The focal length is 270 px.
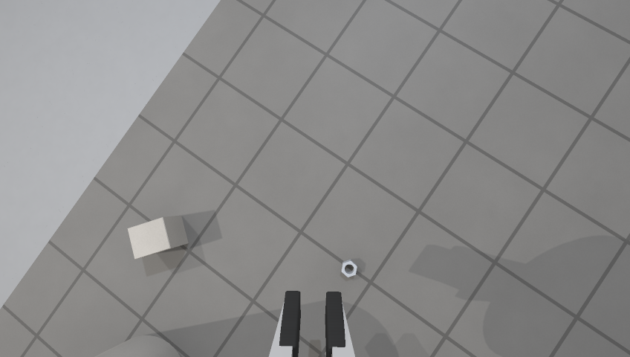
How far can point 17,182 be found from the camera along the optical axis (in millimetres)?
1218

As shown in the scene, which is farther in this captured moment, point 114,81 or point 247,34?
point 114,81

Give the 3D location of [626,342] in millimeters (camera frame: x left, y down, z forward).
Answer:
(-195, 103, 168)

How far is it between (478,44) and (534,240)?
0.14 meters

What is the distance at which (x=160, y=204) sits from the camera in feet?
0.66

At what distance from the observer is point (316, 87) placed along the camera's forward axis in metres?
0.20

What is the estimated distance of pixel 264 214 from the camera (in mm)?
193

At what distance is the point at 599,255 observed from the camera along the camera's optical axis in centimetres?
17.3

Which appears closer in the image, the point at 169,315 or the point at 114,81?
the point at 169,315

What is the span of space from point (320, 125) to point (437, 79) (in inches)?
3.52

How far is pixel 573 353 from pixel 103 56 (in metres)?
1.70

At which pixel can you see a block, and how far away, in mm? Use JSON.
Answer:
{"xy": [157, 236], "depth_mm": 175}

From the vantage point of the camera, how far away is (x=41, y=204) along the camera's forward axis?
1.20 meters

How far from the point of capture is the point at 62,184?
1.20 metres

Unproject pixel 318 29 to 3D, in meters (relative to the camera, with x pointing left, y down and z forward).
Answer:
(-0.003, -0.112, 0.201)

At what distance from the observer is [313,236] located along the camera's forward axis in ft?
0.62

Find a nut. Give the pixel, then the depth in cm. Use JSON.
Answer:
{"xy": [351, 272], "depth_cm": 18.1}

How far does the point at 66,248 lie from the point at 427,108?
0.940 ft

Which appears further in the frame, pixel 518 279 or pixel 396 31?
pixel 396 31
